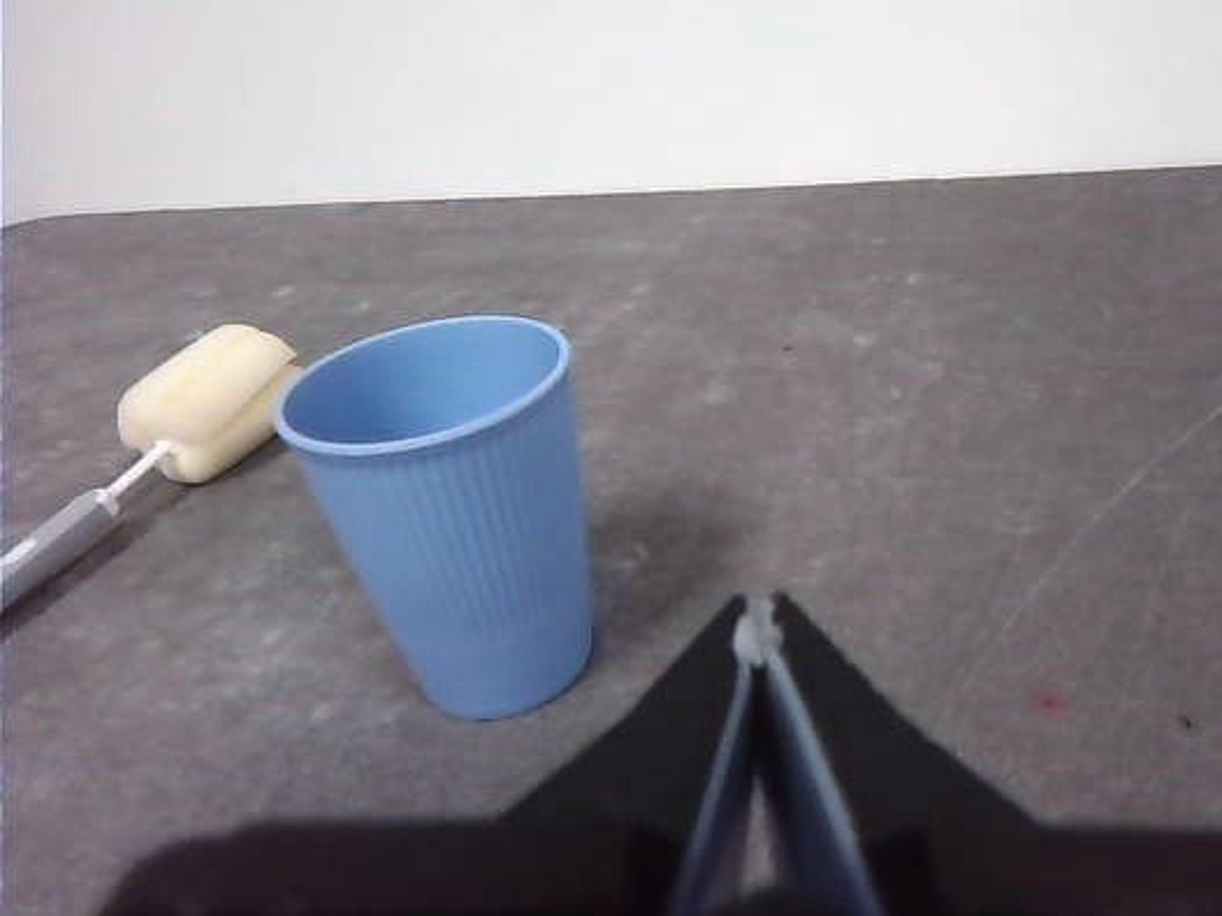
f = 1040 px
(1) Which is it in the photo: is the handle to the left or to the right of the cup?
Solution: Left
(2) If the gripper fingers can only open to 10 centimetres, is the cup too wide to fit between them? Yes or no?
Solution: No
